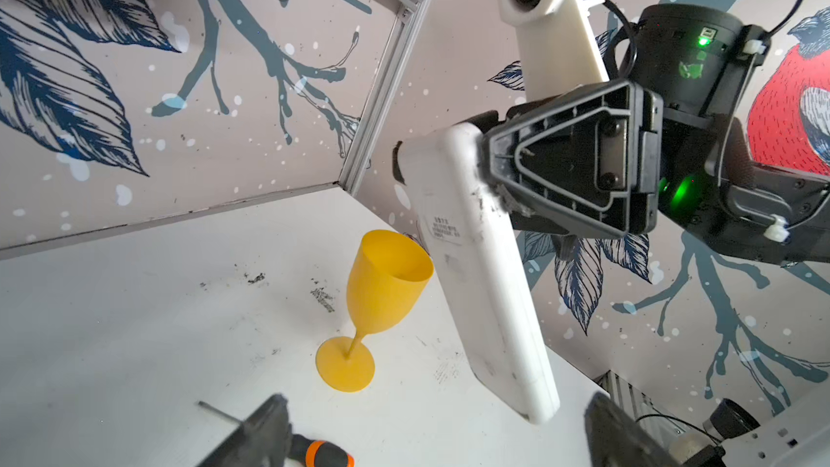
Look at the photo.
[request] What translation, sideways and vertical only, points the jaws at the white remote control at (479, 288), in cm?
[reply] 2.0 cm right, 0.2 cm up.
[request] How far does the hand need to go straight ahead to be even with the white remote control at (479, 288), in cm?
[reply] Approx. 4.9 cm.
